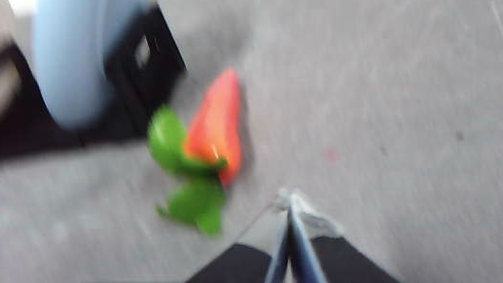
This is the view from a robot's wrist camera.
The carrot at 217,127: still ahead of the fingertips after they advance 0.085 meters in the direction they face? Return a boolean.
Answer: True
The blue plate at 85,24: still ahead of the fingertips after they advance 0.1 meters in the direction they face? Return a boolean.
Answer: True
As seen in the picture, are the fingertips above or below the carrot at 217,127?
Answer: Below
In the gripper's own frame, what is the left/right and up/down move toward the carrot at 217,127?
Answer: Left by 5.4 centimeters / down by 4.8 centimeters
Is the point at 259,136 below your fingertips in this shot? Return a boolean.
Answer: False
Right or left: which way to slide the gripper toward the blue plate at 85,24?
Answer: Left
